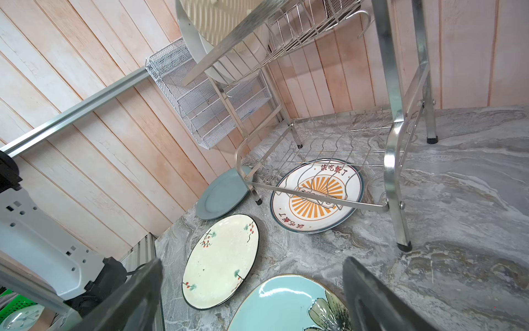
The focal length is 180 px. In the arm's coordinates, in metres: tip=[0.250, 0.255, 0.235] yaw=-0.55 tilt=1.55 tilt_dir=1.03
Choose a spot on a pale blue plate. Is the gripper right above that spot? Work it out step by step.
Pale blue plate: pixel (291, 304)
Where the gripper would land: below the image
Gap right in the image ≈ -0.059 m
Gap up in the image ≈ 0.095 m
Image right, in the arm's axes = (cos(yaw), sin(yaw)) = (cos(-0.55), sin(-0.55)) = (0.853, -0.523)
Image up, in the arm's axes = (-sin(yaw), cos(yaw)) = (0.523, 0.853)
Move = gap right · image right + gap up · image up = -0.059 · (0.853, -0.523) + 0.095 · (0.523, 0.853) = (-0.001, 0.112) m
Target = tip + move = (0.250, 0.255) + (-0.001, 0.112) = (0.249, 0.367) m
Length of the move = √((-0.001)² + 0.112²) = 0.112 m
Lined up (within 0.02 m)? 0.112 ≥ 0.02, so no
